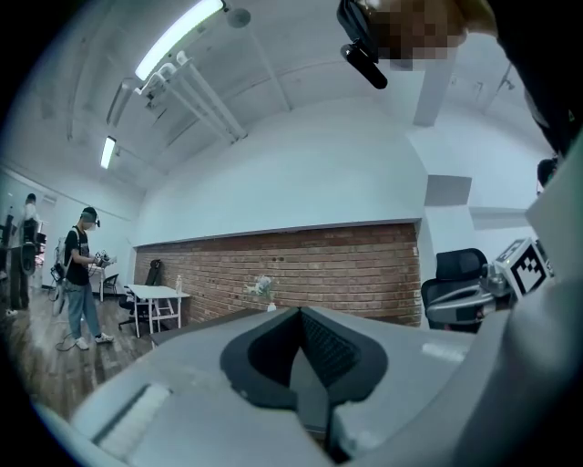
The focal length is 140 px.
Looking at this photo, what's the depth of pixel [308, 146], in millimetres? 1145 millimetres.
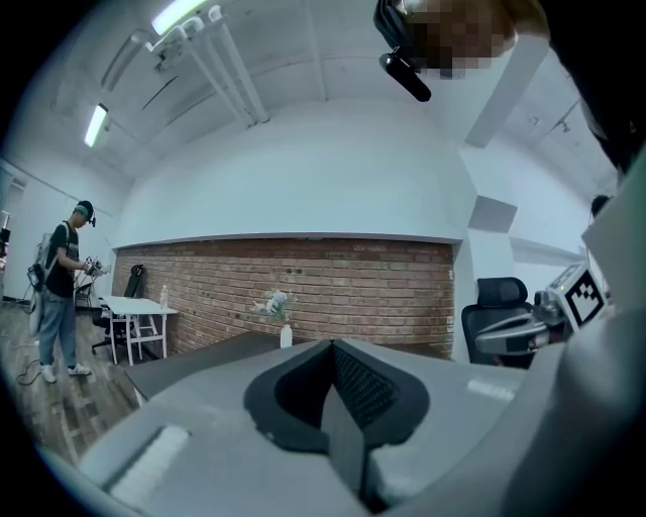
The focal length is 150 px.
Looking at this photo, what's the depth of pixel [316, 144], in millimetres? 1044 millimetres.
